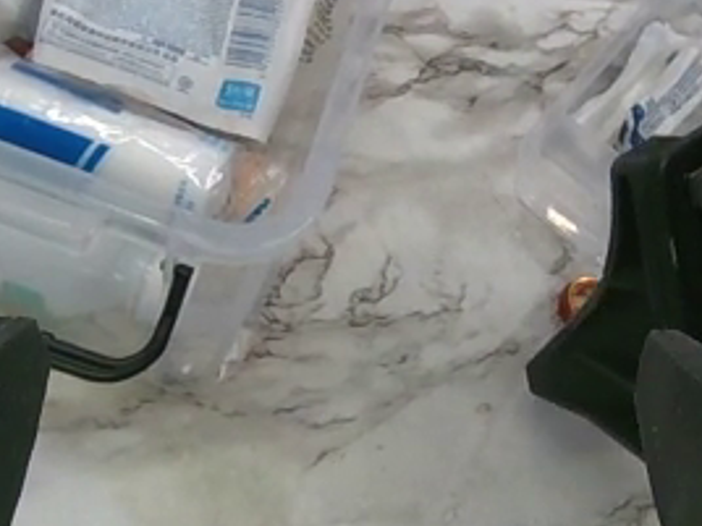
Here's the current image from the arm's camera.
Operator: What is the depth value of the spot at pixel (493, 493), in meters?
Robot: 0.376 m or so.
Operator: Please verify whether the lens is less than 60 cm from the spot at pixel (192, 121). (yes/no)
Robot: Yes.
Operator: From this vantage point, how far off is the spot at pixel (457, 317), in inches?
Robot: The spot at pixel (457, 317) sits about 16.0 in away.
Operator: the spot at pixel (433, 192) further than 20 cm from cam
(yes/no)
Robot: Yes.
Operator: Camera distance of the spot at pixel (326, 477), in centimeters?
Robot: It's about 36.4 cm away.
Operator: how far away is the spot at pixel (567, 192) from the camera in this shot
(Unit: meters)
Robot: Close to 0.447 m.
